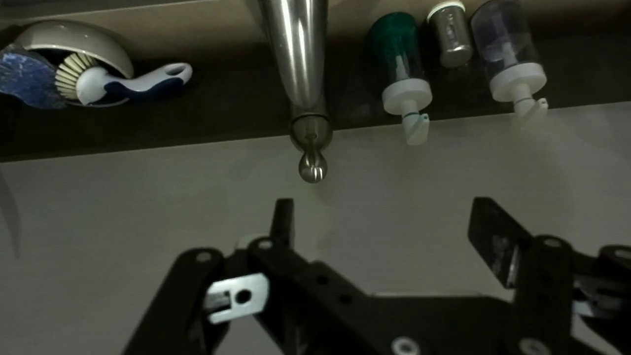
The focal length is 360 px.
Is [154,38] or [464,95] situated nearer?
[154,38]

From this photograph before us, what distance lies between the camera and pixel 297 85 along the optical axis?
0.261m

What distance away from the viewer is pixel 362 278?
47.5 cm

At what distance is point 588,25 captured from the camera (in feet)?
1.663

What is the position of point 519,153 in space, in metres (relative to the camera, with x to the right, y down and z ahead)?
(0.280, -0.035, 0.503)

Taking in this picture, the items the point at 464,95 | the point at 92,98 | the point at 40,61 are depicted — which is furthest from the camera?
the point at 464,95

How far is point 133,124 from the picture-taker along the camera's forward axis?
0.526m

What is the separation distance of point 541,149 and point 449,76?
163 millimetres

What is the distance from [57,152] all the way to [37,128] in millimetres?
50

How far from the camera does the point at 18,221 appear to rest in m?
0.505

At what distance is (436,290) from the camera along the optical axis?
46.8 cm

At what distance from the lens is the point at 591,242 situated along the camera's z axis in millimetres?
470

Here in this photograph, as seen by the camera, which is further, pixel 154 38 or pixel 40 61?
pixel 154 38

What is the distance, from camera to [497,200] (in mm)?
490

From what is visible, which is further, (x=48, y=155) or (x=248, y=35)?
(x=48, y=155)

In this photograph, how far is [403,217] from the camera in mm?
496

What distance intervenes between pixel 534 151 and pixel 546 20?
0.585ft

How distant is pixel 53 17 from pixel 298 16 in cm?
36.6

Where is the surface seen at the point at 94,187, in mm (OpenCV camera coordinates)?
(-316, 13, 513)

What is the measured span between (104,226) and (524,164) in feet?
1.926

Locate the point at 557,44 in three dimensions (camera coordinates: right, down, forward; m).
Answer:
(0.348, -0.195, 0.526)

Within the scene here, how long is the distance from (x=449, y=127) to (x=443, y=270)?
0.199 metres

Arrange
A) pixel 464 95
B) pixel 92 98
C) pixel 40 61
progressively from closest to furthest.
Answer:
1. pixel 40 61
2. pixel 92 98
3. pixel 464 95
